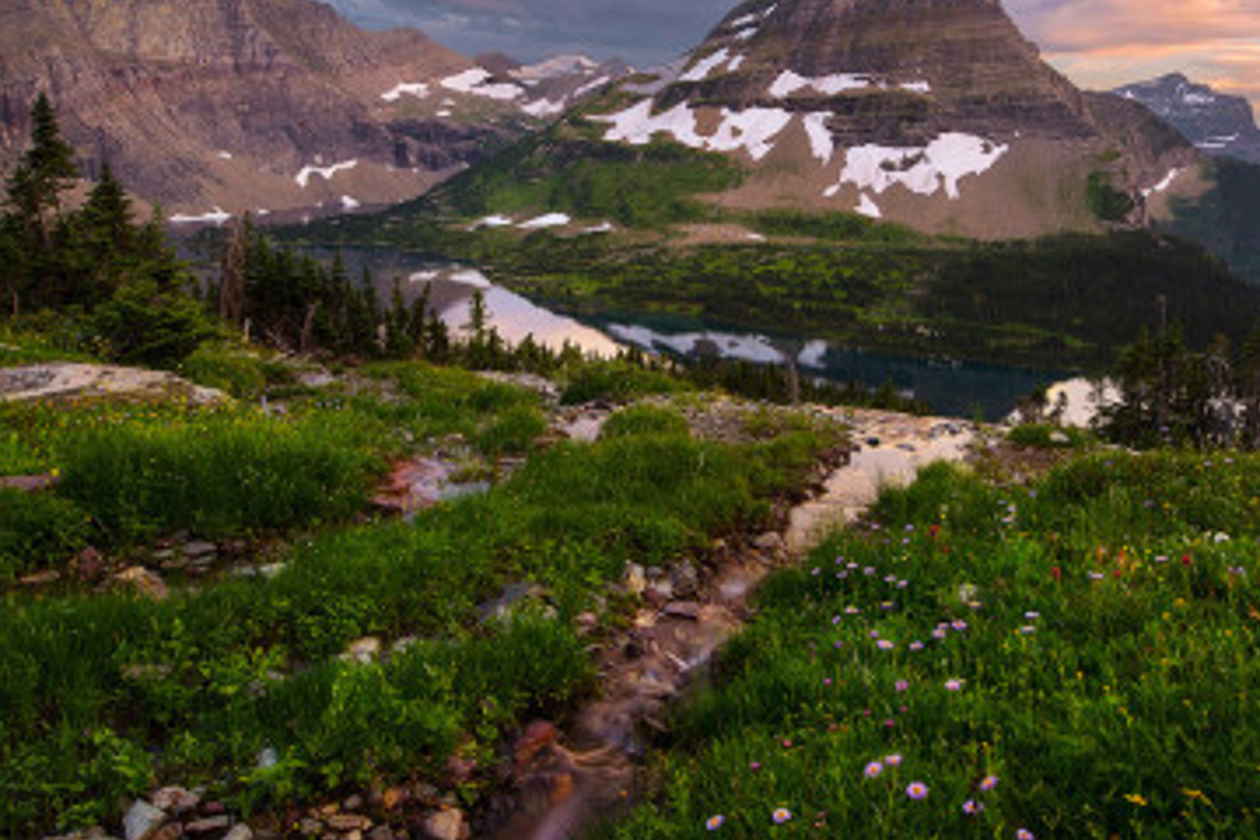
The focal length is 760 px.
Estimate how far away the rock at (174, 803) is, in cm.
421.1
